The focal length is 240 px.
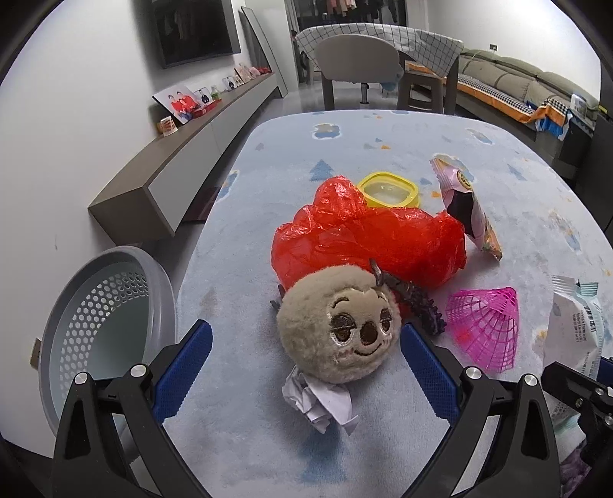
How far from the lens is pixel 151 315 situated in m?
0.157

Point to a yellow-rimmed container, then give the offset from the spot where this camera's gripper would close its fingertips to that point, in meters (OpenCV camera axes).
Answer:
(389, 190), offset (0.092, -0.109, 0.114)

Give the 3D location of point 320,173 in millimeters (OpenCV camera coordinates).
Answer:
(17, -108, 294)

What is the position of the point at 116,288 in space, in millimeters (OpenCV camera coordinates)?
(-276, 47, 256)

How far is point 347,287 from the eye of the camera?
0.384ft

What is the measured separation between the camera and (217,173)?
123.9cm

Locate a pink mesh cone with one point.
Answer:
(485,326)

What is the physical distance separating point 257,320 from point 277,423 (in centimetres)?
7.9

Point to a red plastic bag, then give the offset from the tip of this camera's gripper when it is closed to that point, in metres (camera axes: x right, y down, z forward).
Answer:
[368, 239], offset (0.041, -0.046, 0.022)

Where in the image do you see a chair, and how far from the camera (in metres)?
(358,69), 0.736 metres

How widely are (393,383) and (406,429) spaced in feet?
0.111

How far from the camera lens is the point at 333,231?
0.152 metres

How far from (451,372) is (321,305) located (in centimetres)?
6.5

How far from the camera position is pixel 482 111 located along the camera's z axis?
1.297 metres

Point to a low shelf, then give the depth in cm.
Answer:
(161, 169), 57.4 cm

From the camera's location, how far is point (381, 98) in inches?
85.26

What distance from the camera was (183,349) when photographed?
0.083 meters

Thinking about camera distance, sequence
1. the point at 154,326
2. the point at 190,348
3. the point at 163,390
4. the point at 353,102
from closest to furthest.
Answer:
the point at 163,390
the point at 190,348
the point at 154,326
the point at 353,102

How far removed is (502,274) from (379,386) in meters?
0.157

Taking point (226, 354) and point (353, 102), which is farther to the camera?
point (353, 102)

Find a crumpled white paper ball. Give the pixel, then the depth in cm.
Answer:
(320,402), 10.2 cm

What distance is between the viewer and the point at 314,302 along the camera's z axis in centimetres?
10.8

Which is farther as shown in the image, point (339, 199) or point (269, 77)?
point (269, 77)
